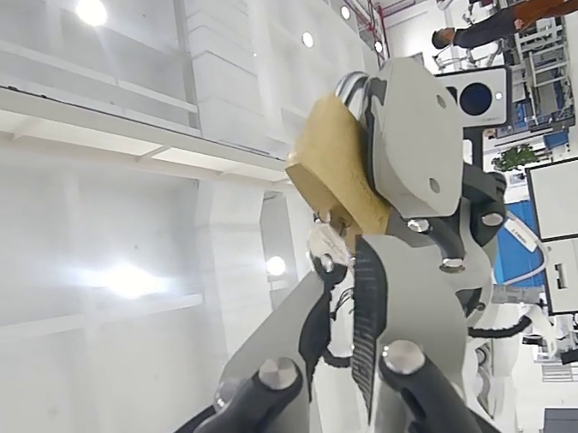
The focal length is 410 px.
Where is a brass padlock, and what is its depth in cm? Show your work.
Pixel: (330, 171)
Edge pixels: (294, 186), (363, 160)
Size in pixels = √((363 − 294)² + (186 − 160)²) = 74 px
Actual size ≈ 2.5 cm
Depth = focal length × actual size / size in pixels = 410 × 2.5 / 74 = 13.9 cm
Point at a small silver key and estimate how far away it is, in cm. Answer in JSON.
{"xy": [324, 244], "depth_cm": 13.9}
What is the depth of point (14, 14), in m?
3.101
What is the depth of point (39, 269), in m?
3.362
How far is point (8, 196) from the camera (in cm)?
323.4
